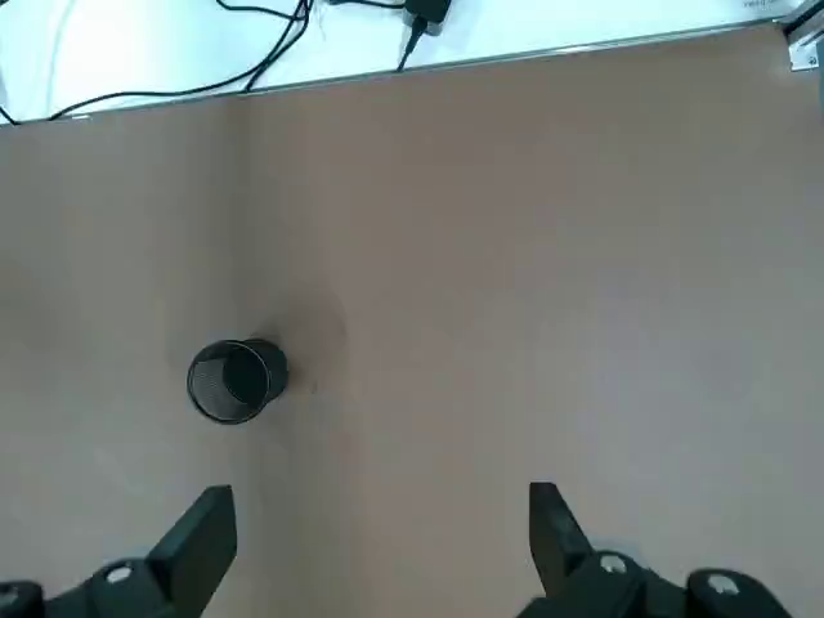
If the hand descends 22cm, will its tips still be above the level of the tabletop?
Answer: yep
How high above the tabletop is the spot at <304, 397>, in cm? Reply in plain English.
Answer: It's 0.0cm up.
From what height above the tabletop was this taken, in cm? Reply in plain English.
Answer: It's 61.8cm up.
